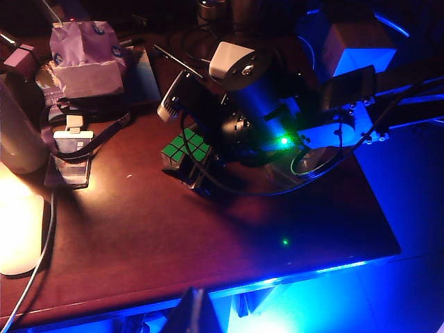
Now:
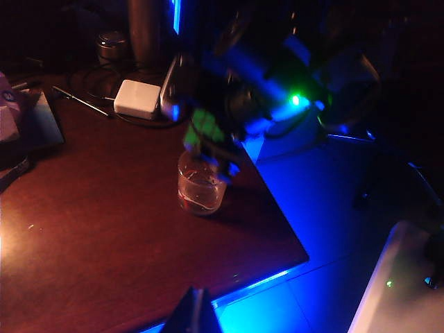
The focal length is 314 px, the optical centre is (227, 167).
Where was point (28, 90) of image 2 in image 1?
[132, 47]
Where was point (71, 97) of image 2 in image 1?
[169, 57]
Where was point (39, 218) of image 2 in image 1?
[137, 169]
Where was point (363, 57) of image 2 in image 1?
moved
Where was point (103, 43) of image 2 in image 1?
[204, 2]
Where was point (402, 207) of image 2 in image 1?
out of view
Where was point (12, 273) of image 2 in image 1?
[111, 215]
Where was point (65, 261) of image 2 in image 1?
[157, 211]
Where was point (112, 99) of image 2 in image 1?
[208, 61]
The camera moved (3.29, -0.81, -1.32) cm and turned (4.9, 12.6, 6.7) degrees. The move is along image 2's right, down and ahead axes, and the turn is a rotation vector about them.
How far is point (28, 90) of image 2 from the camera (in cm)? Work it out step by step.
Same point in image 1: (132, 47)
Lens distortion: small
Corrected for the turn = (132, 47) rotated by (-4.9, -12.6, -6.7) degrees = (41, 83)
Shift in x = 41 − 28 = 13 px
Pixels from centre = 41 − 227 = -186 px
Depth = (focal length × move right − pixels from centre × move ahead) ÷ shift = (314 × 3.29 − (-186) × (-1.32)) ÷ 13 = (1033.06 − 245.52) ÷ 13 = 787.54 ÷ 13 = 60.6 cm
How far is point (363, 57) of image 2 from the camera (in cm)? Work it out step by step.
Same point in image 1: it moved, so can't triangulate
Depth ≈ 26.8 cm
